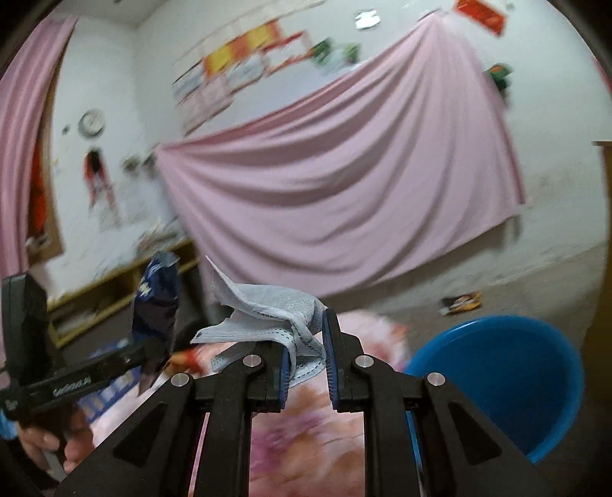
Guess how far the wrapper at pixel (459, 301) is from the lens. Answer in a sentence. The camera is 1000 mm from the wrapper at pixel (459, 301).
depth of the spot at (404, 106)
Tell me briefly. Approximately 819 mm.
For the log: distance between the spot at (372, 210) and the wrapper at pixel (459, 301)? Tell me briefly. Best guess: 658 mm.
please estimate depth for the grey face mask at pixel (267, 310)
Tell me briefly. Estimated at 111 mm.
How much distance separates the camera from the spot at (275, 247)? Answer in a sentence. It's about 1142 mm away.
